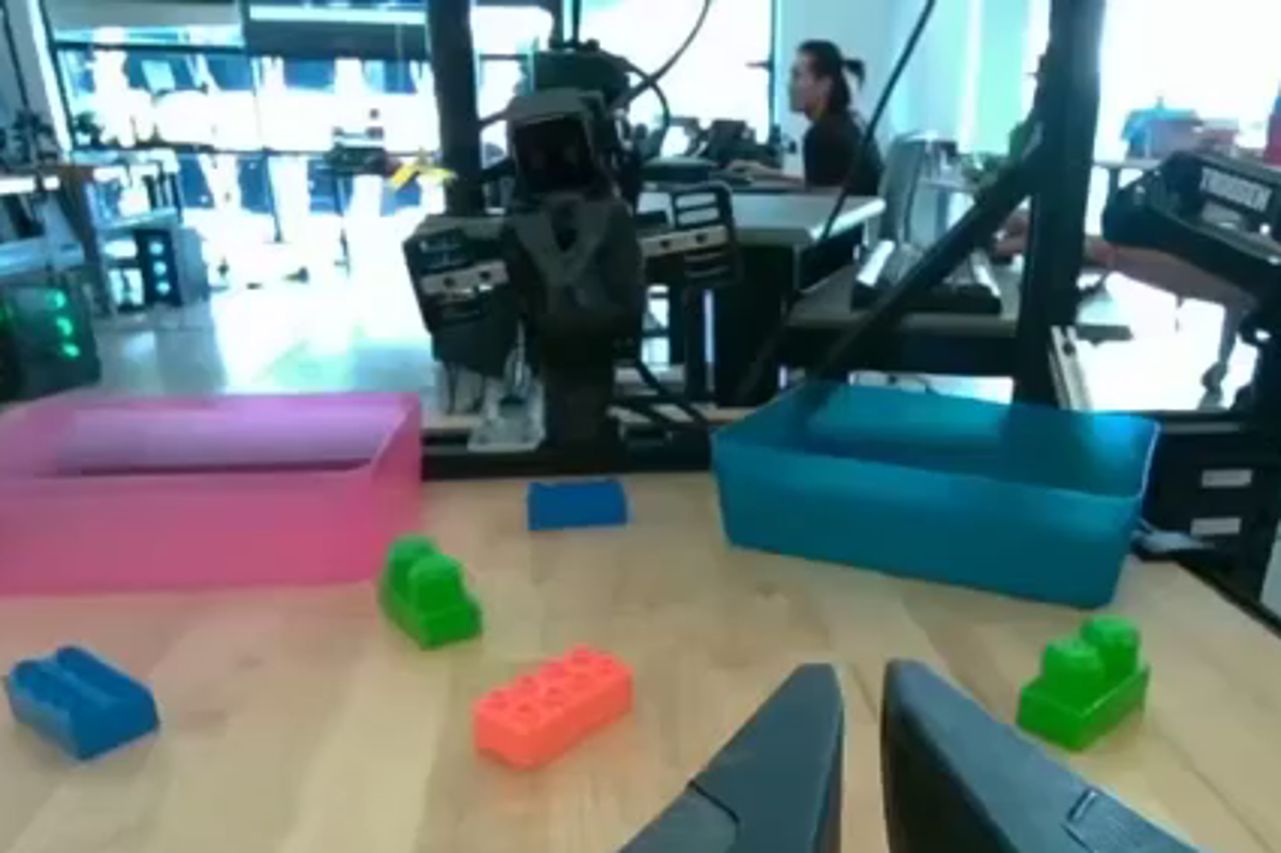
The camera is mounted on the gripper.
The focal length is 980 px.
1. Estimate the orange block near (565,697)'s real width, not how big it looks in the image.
Maybe 3.5 cm.
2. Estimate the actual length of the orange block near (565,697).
Best guess, 6.9 cm.
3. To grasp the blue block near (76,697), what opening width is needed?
I'd say 3.7 cm.
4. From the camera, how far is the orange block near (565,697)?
40.7 cm.
